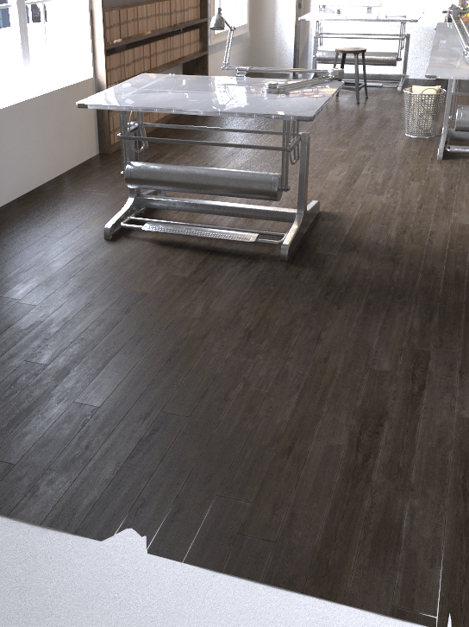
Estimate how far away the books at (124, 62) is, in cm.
652.3
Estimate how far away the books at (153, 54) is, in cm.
706.3
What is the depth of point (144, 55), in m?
6.847
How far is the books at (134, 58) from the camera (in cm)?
669.8
